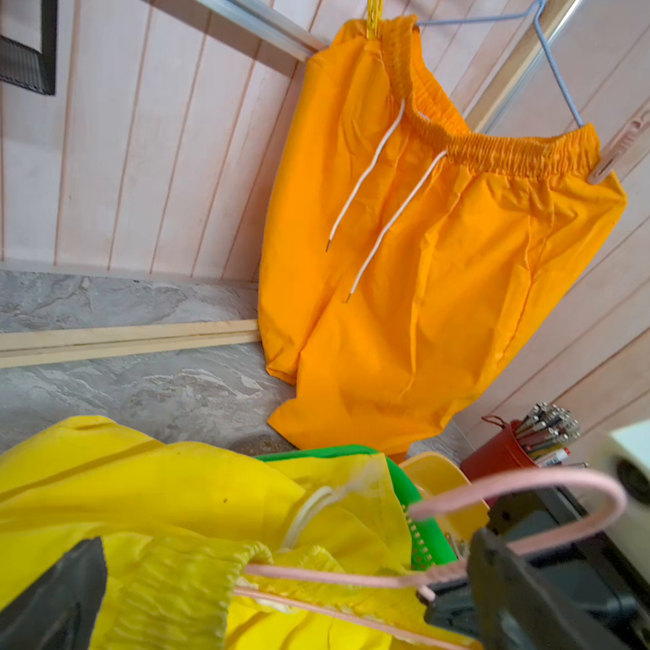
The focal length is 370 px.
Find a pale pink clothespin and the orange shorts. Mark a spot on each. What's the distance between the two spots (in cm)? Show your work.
Pale pink clothespin: pixel (624, 143), depth ≈ 36.3 cm
Orange shorts: pixel (423, 258), depth ≈ 49.2 cm
Offset in the image plane ≈ 16.8 cm
Depth offset = 49.2 - 36.3 = 12.9 cm
Distance = √(offset in the image plane² + depth offset²) = √(16.8² + 12.9²) = 21.2 cm
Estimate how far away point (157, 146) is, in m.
0.508
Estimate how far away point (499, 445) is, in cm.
59.1
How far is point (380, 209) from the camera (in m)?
0.520
